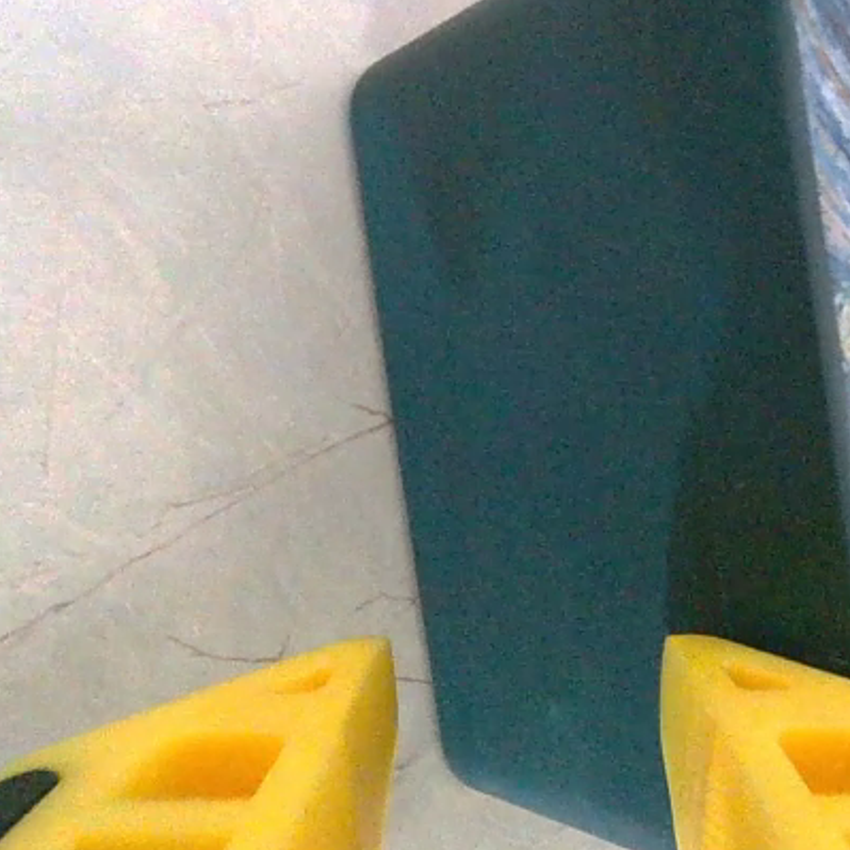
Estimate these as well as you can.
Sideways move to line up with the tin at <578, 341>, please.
6 mm right
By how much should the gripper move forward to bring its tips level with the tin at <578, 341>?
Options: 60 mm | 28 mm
28 mm
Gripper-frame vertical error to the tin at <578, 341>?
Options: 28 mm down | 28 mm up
28 mm up
